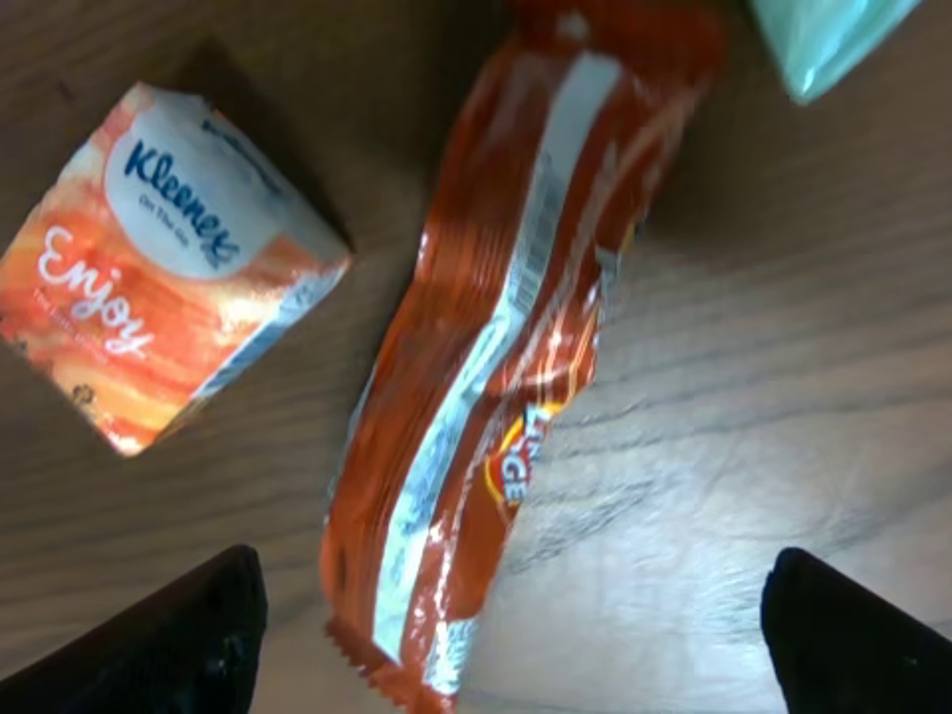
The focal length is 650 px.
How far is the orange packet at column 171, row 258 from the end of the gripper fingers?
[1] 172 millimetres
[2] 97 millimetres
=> [2]
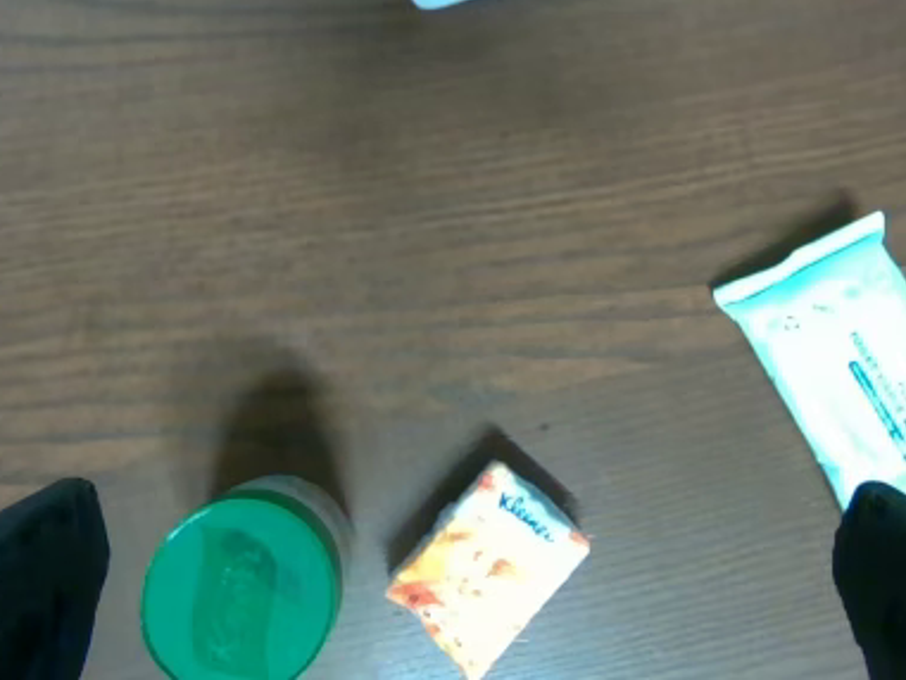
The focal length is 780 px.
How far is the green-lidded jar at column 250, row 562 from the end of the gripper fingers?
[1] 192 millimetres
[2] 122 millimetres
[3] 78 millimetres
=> [1]
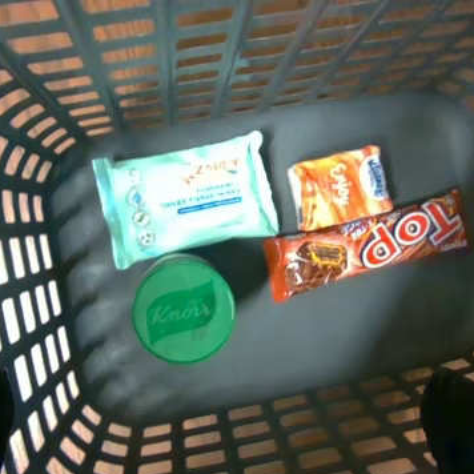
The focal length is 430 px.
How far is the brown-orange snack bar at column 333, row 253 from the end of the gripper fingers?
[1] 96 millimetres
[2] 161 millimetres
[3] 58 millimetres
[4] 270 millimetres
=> [4]
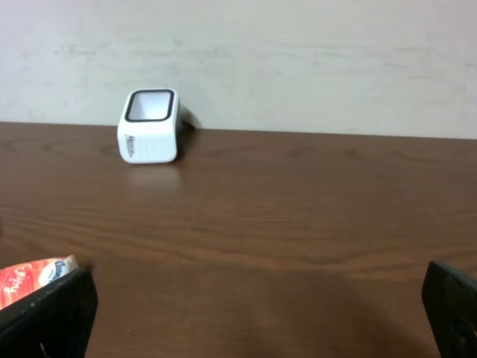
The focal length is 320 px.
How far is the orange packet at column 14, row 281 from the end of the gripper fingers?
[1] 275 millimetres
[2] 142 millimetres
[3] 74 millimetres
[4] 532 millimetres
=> [1]
